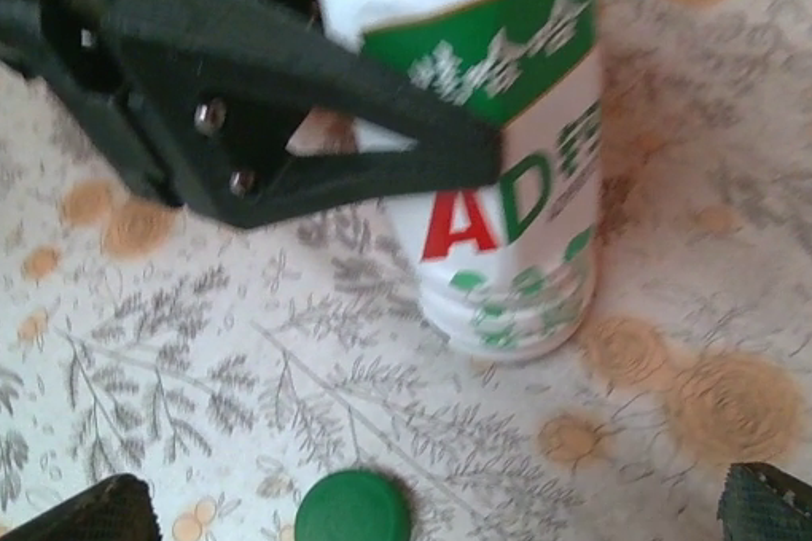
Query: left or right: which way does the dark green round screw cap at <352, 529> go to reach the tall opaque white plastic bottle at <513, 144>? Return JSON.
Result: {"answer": "right"}
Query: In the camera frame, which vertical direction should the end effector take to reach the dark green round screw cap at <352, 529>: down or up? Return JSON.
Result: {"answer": "down"}
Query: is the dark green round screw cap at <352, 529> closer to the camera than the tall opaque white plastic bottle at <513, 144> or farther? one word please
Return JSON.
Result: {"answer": "farther"}
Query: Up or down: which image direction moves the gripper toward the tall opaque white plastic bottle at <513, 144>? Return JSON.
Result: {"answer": "up"}
